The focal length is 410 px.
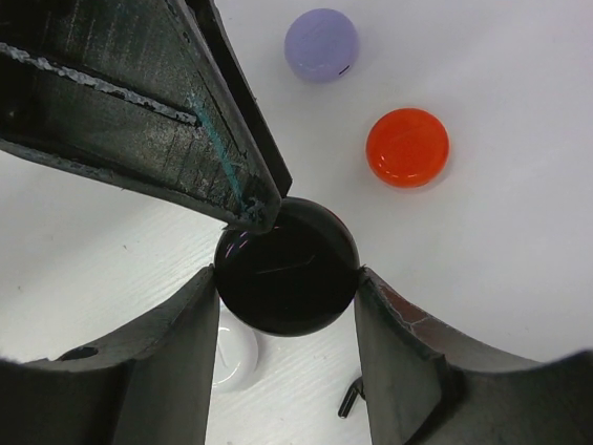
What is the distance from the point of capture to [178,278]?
10.89 inches

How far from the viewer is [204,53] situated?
10.8 cm

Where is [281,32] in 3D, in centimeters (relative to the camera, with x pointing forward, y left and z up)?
(29.4, 1.1, 13.6)

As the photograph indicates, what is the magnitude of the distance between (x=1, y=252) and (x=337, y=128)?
269mm

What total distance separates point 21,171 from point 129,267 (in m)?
0.126

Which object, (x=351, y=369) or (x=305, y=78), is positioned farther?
(x=305, y=78)

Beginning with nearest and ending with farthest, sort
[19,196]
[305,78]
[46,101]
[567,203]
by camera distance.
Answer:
[46,101]
[567,203]
[305,78]
[19,196]

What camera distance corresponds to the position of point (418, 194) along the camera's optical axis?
10.08 inches

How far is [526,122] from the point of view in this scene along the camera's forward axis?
0.251 m

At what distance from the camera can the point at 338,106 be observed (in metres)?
0.276

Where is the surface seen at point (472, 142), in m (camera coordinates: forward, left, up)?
(0.255, -0.110, 0.050)

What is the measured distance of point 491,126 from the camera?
0.255m

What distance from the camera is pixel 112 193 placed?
29.8 centimetres

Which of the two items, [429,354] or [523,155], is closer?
[429,354]

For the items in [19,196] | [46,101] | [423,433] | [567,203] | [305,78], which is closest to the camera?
[423,433]

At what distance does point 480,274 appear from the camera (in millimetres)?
241

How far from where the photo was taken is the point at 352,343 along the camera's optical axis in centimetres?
24.8

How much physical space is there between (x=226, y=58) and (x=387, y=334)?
0.352ft

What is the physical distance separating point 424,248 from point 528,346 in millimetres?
79

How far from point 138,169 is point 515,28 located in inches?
10.23

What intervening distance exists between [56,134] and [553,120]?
26.4cm

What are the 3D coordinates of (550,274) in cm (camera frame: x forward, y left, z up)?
(23.4, -14.6, -3.0)

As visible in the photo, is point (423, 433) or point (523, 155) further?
point (523, 155)
